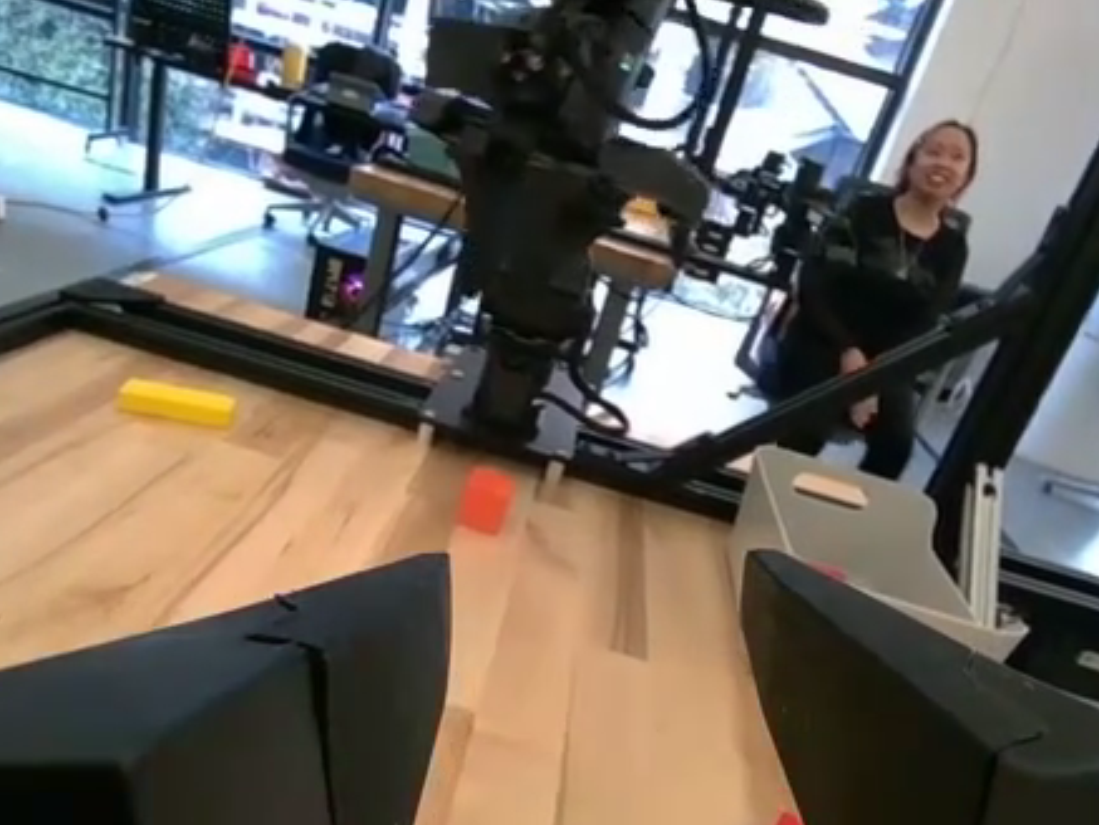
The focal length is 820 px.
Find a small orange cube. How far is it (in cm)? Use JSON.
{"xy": [491, 486], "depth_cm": 56.2}
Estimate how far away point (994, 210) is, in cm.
371.1
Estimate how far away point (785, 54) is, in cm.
400.0
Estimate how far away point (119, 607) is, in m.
0.398
